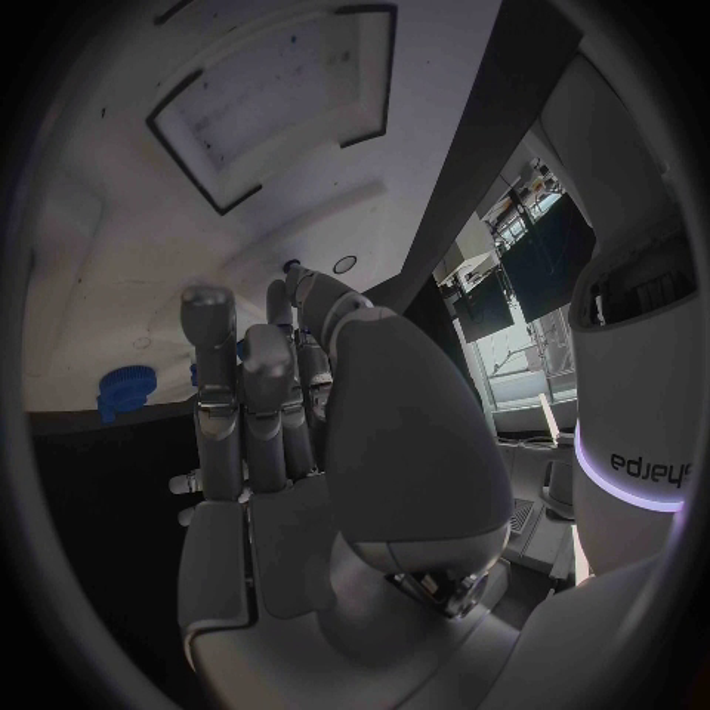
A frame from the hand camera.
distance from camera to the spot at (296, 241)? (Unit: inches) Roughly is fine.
Approx. 4 in

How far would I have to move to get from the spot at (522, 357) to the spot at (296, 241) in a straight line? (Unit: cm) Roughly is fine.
Approx. 415 cm

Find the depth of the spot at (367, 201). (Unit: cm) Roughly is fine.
Approx. 11 cm

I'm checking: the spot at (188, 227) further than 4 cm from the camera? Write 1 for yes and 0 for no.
1

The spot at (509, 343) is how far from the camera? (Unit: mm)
Approx. 3019 mm

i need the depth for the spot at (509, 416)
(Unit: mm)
Approx. 3308 mm

